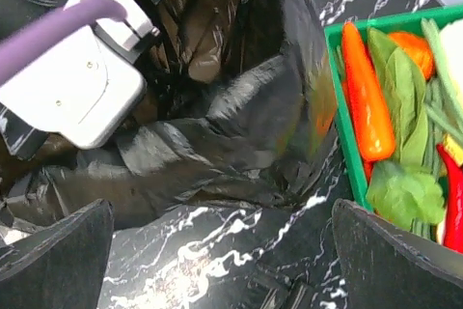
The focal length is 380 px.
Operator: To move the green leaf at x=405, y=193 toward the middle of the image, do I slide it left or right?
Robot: left
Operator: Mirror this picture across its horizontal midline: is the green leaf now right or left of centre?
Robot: right
